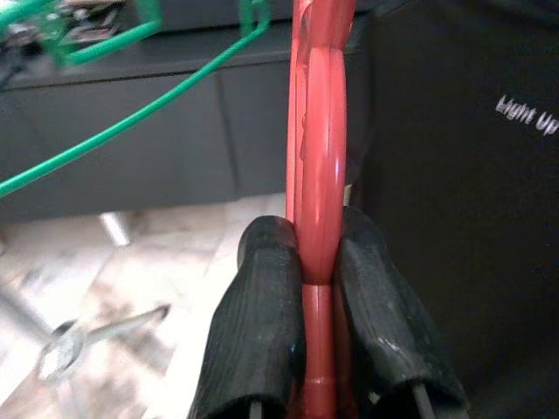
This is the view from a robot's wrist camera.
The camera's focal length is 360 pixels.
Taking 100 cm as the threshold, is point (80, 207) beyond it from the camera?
nope
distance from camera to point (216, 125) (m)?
approx. 0.720 m
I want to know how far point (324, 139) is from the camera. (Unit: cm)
approx. 7.4 cm
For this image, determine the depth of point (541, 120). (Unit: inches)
approx. 10.4 in
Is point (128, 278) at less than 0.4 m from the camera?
nope
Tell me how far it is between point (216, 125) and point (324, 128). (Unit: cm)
approx. 67.8 cm
